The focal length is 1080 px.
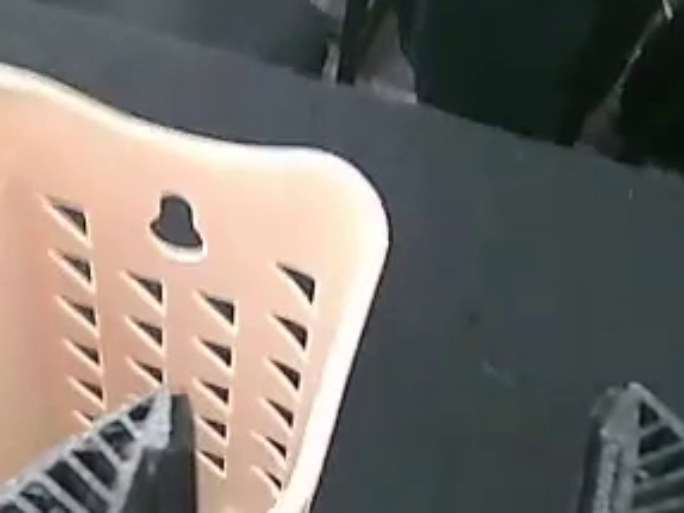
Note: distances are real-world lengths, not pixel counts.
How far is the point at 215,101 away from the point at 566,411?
0.159m

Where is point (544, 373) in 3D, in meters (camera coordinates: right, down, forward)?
(0.060, 0.035, 0.328)

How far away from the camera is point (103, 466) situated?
0.113 metres

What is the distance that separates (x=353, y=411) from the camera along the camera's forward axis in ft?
1.046

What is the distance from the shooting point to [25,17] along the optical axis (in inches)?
15.59

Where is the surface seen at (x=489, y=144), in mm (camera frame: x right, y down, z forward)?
(51, -39, 375)

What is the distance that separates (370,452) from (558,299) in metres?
0.079

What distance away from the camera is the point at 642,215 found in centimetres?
36.2

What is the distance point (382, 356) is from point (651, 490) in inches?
8.81

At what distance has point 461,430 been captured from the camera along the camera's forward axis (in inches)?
12.49

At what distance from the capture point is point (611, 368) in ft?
1.086

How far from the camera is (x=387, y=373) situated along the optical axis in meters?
0.326

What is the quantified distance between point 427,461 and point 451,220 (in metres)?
0.084

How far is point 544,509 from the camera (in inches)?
12.04

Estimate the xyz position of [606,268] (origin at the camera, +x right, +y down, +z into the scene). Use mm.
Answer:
(83, 4, 350)

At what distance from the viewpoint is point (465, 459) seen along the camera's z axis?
31.2 cm
